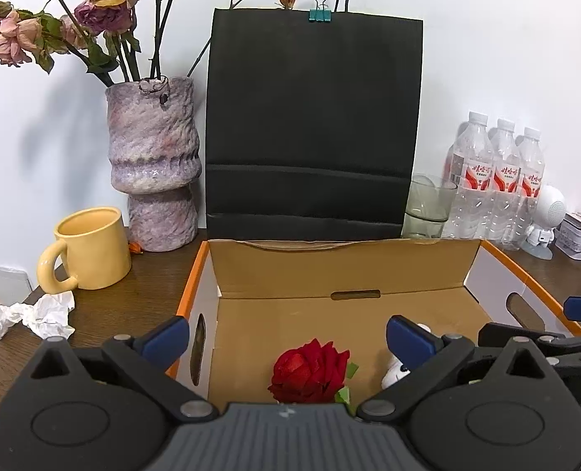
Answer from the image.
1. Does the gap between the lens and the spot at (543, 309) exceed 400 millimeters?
No.
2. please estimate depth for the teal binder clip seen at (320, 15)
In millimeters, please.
295 millimeters.
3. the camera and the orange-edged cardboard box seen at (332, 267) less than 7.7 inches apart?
No.
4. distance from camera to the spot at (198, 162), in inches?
16.4 inches.
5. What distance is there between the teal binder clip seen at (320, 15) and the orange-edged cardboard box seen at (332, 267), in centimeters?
29.3 centimeters.
